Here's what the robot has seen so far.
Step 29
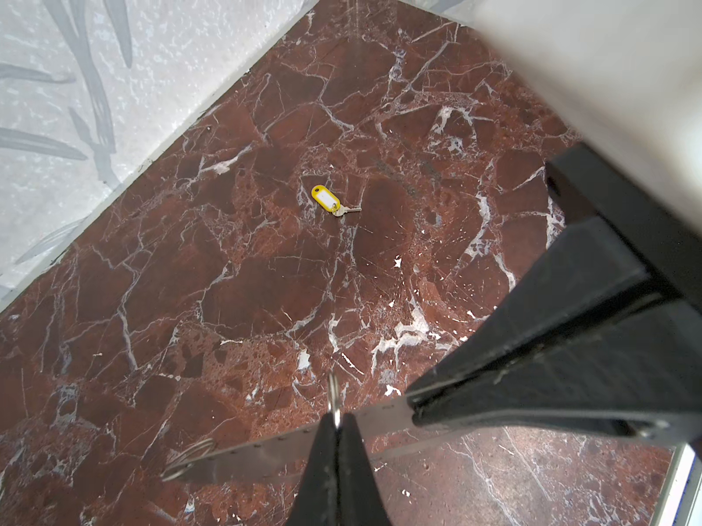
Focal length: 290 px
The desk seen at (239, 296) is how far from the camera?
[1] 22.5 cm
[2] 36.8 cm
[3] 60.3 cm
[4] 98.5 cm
[2]

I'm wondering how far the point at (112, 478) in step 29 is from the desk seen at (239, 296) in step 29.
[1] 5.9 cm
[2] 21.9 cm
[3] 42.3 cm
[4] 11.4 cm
[2]

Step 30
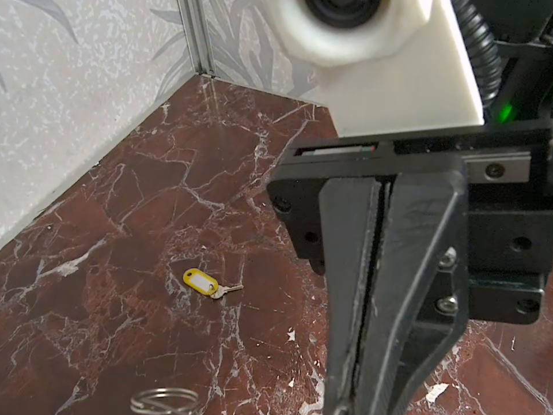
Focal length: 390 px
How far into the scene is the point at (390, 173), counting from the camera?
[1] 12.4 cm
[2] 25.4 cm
[1]

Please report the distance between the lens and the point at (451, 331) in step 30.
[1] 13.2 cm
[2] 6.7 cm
[1]

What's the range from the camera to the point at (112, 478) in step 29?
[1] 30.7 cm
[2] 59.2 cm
[1]

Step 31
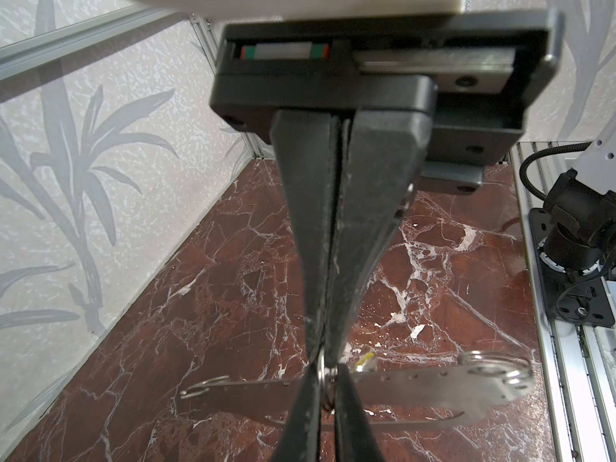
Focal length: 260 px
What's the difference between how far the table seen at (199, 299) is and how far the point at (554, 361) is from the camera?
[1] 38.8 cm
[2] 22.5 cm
[2]

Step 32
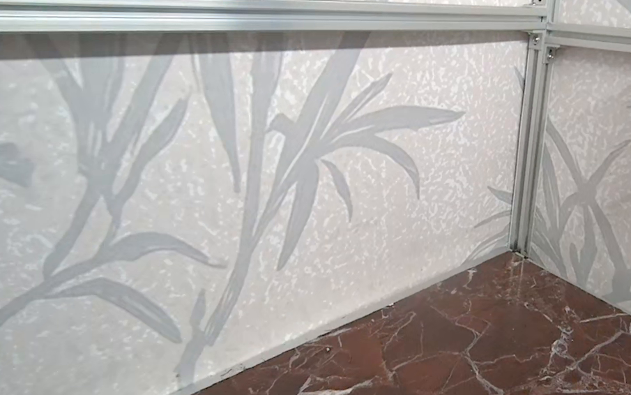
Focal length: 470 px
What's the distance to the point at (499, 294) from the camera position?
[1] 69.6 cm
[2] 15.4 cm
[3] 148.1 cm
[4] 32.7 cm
[1]

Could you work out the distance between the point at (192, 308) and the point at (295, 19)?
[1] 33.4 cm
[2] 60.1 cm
[1]

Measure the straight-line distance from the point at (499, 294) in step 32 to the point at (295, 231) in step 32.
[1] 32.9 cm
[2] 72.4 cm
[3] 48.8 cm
[1]

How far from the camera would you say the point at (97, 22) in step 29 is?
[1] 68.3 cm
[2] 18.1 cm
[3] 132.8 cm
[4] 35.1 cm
[4]

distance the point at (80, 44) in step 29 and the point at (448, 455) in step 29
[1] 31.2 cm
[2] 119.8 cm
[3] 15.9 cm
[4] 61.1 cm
[4]

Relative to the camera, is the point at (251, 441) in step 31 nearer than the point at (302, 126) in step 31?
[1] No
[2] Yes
[1]

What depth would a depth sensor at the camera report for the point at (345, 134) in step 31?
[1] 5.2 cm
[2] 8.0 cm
[2]

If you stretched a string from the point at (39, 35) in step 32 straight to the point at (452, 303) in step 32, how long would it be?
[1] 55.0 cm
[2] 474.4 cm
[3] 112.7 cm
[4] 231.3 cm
[1]

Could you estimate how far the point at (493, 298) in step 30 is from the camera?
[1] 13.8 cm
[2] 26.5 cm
[1]

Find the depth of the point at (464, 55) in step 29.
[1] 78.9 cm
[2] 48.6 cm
[2]

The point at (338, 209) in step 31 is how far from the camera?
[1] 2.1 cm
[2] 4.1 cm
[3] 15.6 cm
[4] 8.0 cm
[4]

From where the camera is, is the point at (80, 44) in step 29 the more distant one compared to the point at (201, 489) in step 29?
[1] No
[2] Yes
[2]

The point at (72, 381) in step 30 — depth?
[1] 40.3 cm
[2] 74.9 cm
[1]

